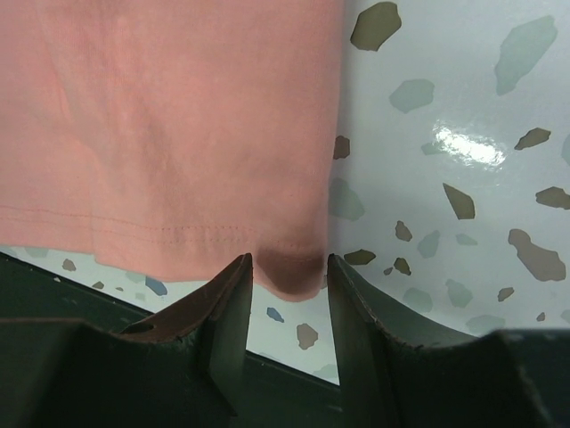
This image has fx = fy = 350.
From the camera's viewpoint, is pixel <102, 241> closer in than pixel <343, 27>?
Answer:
Nope
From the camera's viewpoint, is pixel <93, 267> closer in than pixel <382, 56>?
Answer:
Nope
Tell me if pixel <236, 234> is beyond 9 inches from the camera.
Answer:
Nope
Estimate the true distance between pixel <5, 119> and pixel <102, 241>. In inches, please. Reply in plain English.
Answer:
Just about 2.7 inches.
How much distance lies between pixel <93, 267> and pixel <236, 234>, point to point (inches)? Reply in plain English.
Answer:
Around 4.2 inches.
